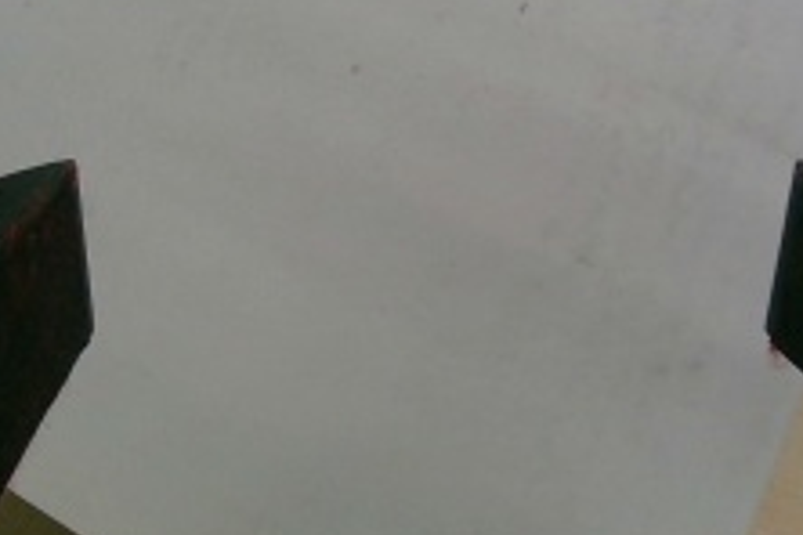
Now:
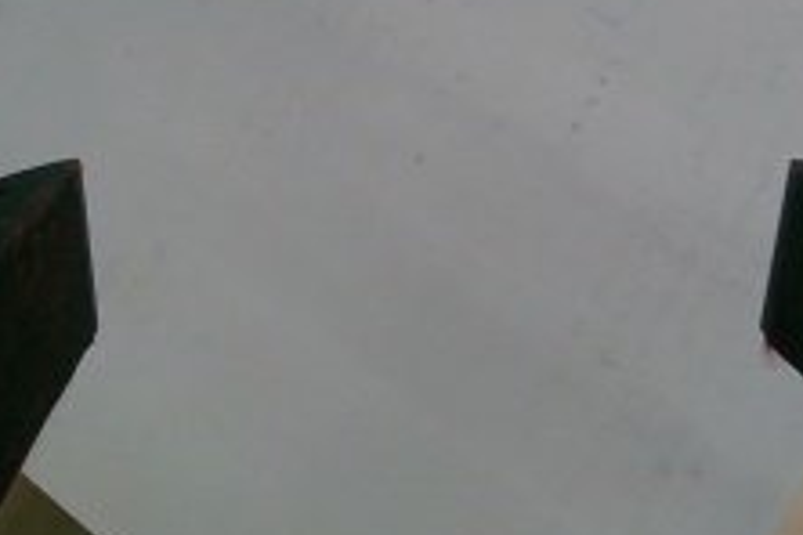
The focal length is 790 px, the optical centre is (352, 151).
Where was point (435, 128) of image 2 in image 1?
[370, 33]
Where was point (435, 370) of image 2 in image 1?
[399, 296]
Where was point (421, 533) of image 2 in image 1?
[403, 472]
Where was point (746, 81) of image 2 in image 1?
out of view
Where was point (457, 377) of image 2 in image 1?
[424, 301]
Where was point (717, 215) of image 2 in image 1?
[692, 83]
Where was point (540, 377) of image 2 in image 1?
[514, 288]
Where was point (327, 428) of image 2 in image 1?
[289, 375]
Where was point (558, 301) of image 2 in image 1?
[525, 203]
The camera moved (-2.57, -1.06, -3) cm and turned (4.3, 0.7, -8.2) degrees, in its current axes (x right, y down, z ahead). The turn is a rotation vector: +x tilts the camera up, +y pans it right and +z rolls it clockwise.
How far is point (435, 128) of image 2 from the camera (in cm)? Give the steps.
Same point in image 1: (370, 33)
Lens distortion: small
With the camera's turn undone = (370, 33) rotated by (-4.3, -0.7, 8.2) degrees = (373, 96)
Shift in x = 373 − 435 = -62 px
Pixels from centre = 373 − 352 = 21 px
Depth = (focal length × move right − pixels from centre × move ahead) ÷ shift = (790 × (-2.57) − 21 × (-3)) ÷ (-62) = (-2030.3 − (-63)) ÷ (-62) = -1967.3 ÷ (-62) = 31.7 cm
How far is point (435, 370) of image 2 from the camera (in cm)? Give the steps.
Same point in image 1: (399, 296)
Lens distortion: small
With the camera's turn undone = (399, 296) rotated by (-4.3, -0.7, 8.2) degrees = (364, 363)
Shift in x = 364 − 435 = -71 px
Pixels from centre = 364 − 352 = 12 px
Depth = (focal length × move right − pixels from centre × move ahead) ÷ shift = (790 × (-2.57) − 12 × (-3)) ÷ (-71) = (-2030.3 − (-36)) ÷ (-71) = -1994.3 ÷ (-71) = 28.1 cm
